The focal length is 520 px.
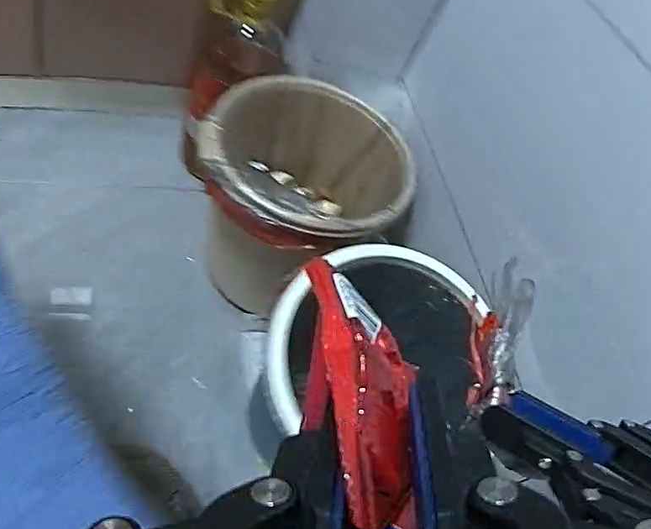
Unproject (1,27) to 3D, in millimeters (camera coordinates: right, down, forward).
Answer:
(-583, -405, 705)

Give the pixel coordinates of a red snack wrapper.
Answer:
[363, 397]

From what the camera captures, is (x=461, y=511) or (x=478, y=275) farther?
(x=478, y=275)

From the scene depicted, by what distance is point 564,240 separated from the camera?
0.451 m

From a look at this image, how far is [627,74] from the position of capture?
0.367 m

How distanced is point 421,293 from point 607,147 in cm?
24.6

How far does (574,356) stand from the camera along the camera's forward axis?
434 millimetres

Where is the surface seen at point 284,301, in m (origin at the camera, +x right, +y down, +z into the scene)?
(-0.036, 0.032, 0.447)

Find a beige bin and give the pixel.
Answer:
[384,162]

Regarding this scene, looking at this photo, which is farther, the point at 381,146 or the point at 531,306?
the point at 381,146

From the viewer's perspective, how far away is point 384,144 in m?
0.715

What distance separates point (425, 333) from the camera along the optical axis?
571mm

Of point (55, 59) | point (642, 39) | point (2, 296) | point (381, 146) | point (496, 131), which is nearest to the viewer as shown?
point (2, 296)

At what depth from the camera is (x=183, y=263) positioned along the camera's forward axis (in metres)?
0.805

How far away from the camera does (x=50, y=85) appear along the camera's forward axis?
83.5cm

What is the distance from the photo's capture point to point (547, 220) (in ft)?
1.548

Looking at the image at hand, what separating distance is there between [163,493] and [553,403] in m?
0.484

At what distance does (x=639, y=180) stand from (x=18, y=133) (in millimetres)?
982

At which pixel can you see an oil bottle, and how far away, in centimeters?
[241,44], 72.1 centimeters

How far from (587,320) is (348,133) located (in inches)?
18.21
